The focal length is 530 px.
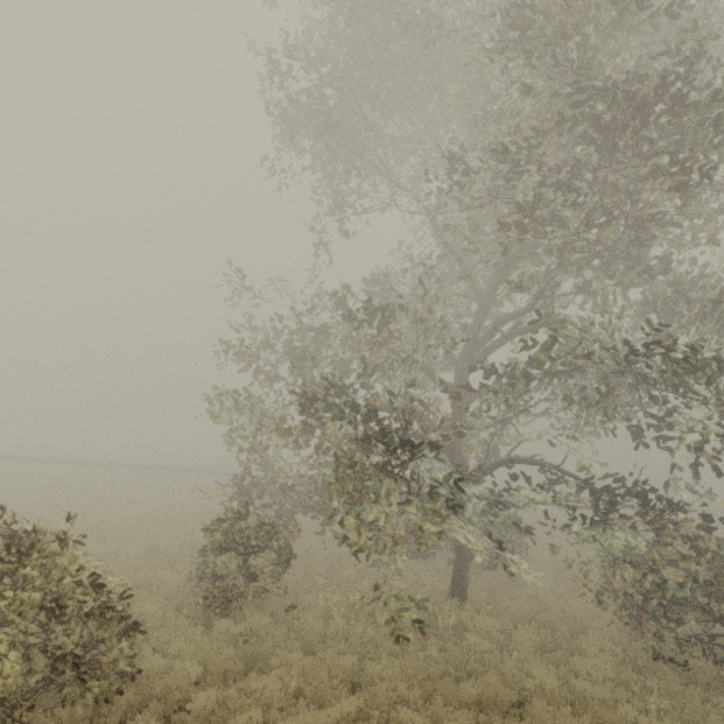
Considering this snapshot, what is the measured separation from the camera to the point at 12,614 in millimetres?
6004

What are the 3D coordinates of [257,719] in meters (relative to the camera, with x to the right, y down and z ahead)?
(-1.58, 5.40, 7.36)

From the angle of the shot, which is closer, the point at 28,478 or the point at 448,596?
the point at 448,596

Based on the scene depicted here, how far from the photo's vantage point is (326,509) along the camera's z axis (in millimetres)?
15707

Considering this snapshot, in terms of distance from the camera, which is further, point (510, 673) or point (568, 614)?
point (568, 614)

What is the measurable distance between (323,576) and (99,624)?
8.32 metres

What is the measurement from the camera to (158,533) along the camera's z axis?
17983mm

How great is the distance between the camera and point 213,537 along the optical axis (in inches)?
456

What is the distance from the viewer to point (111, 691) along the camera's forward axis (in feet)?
22.4

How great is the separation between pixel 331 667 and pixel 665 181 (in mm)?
9212

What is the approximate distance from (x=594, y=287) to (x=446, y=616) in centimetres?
802

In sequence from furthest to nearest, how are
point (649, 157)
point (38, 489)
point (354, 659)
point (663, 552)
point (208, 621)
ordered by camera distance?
point (38, 489) > point (208, 621) > point (663, 552) > point (354, 659) > point (649, 157)

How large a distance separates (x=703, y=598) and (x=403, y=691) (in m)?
6.81

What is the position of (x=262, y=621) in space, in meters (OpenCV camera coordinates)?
(-2.14, 5.56, 10.66)

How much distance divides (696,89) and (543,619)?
11.6 meters

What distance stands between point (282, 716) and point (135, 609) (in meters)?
4.47

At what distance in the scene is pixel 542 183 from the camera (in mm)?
8984

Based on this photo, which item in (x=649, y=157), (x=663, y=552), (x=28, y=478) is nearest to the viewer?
(x=649, y=157)

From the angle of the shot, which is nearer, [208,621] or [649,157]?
[649,157]

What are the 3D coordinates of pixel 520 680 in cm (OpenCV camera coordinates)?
(301, 610, 968)

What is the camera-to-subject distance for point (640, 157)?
26.6 ft
